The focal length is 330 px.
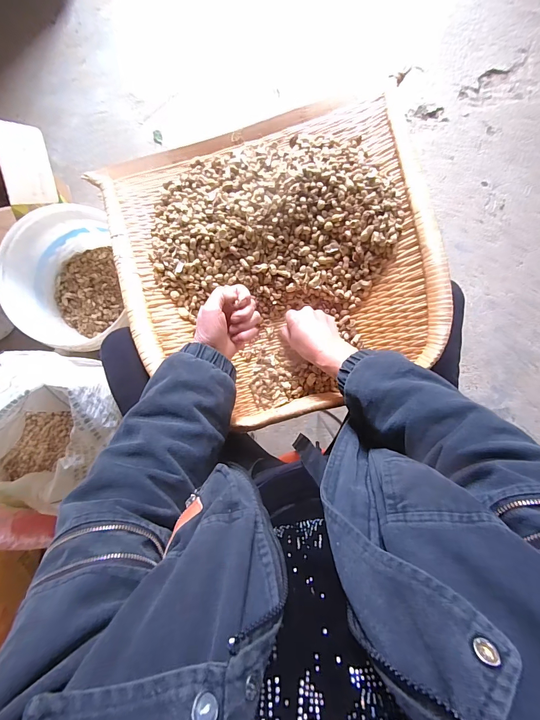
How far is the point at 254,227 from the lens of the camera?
0.53m

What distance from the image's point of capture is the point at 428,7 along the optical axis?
0.97m

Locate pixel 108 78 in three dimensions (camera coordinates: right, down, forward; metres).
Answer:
(-0.518, -0.900, 1.039)

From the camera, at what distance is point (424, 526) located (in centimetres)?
23.0

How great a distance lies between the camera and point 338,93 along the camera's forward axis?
97.5cm

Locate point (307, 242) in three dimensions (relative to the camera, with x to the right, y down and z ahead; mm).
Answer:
(64, -198, 549)

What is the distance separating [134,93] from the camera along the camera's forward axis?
103.7 cm

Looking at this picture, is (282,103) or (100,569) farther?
(282,103)

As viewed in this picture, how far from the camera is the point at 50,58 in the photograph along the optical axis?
1049 millimetres

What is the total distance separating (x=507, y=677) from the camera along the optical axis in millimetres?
145

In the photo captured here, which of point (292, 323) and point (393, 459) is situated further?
point (292, 323)

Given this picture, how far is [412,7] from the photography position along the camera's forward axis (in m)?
0.98

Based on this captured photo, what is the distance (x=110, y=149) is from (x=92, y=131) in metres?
0.08

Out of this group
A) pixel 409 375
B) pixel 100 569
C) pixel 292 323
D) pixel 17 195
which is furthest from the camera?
pixel 17 195

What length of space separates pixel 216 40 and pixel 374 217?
104.2 centimetres

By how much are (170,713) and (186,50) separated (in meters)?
1.49

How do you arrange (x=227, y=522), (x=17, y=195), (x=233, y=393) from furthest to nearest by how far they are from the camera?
(x=17, y=195) > (x=233, y=393) > (x=227, y=522)

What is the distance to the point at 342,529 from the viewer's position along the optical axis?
0.25 meters

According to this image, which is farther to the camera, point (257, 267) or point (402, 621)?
point (257, 267)

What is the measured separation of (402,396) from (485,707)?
0.817 ft

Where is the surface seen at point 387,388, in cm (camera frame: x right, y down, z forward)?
(13.4, 3.2, 37.0)

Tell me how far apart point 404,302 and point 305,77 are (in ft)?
3.09

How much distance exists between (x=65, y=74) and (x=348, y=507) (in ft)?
4.87
